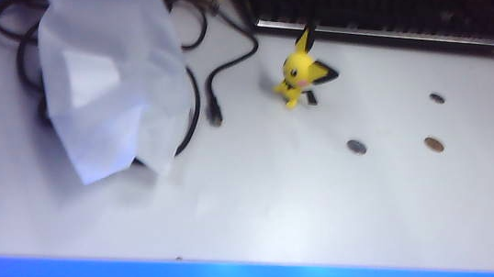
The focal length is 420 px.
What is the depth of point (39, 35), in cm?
30.3
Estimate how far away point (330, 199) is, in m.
0.325
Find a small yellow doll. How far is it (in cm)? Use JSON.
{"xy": [303, 76], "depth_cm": 37.5}
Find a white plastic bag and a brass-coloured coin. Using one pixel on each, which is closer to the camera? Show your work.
White plastic bag: pixel (106, 61), depth ≈ 32.7 cm
Brass-coloured coin: pixel (435, 144), depth ≈ 42.4 cm
Depths: 32.7 < 42.4
Answer: white plastic bag
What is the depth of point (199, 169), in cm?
31.0
